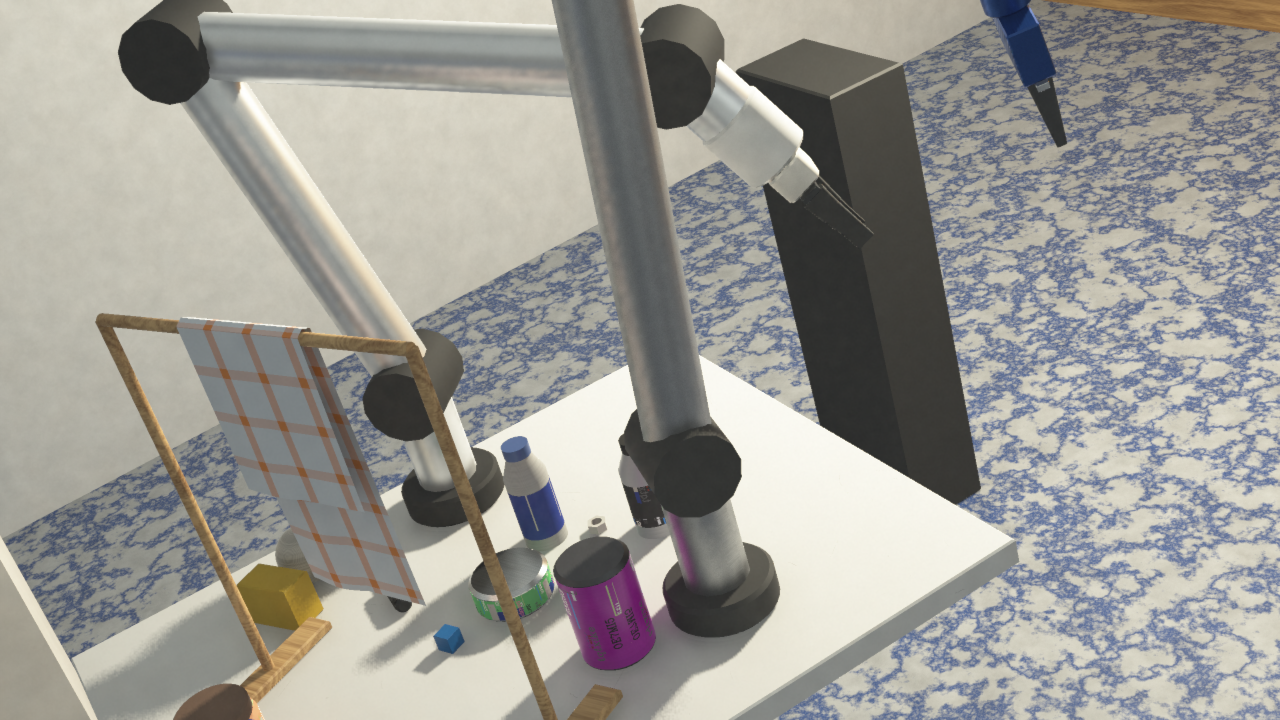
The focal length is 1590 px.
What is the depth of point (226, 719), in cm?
144.4
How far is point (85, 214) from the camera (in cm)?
388.9
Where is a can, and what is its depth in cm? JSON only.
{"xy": [521, 580], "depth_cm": 161.7}
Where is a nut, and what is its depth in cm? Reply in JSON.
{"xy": [597, 525], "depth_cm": 171.1}
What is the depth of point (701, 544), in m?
1.49
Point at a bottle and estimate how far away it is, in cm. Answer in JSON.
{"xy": [532, 496], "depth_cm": 167.9}
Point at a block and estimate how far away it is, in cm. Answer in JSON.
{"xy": [279, 596], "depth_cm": 167.9}
